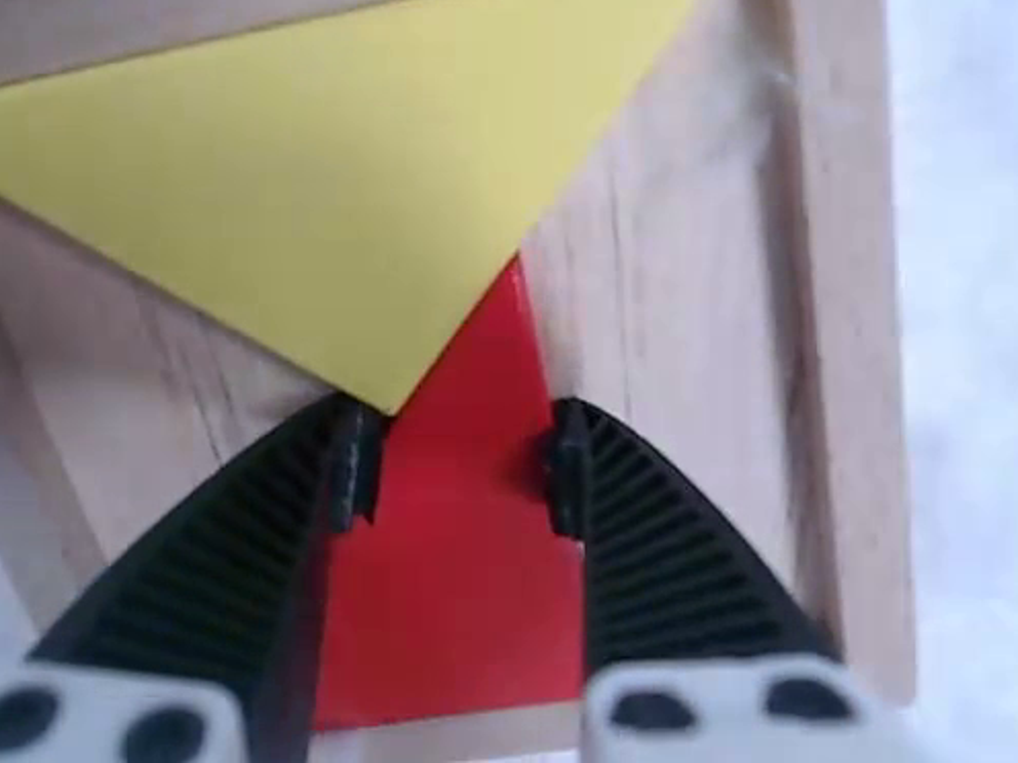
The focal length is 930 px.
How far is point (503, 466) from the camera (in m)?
0.149
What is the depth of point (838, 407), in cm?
13.9
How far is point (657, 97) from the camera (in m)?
0.126
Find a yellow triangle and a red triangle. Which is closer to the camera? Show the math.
Yellow triangle: pixel (325, 179), depth ≈ 12.9 cm
Red triangle: pixel (458, 593), depth ≈ 16.2 cm
Comparison: 12.9 < 16.2
Closer: yellow triangle
